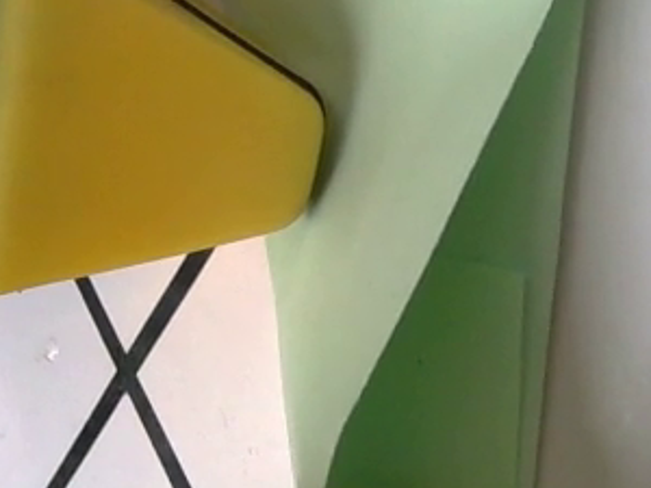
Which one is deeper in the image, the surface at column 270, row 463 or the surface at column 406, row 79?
surface at column 270, row 463
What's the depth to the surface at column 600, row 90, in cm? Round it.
8
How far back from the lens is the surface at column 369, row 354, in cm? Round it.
9
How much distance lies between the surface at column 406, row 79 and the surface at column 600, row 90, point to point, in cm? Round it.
2
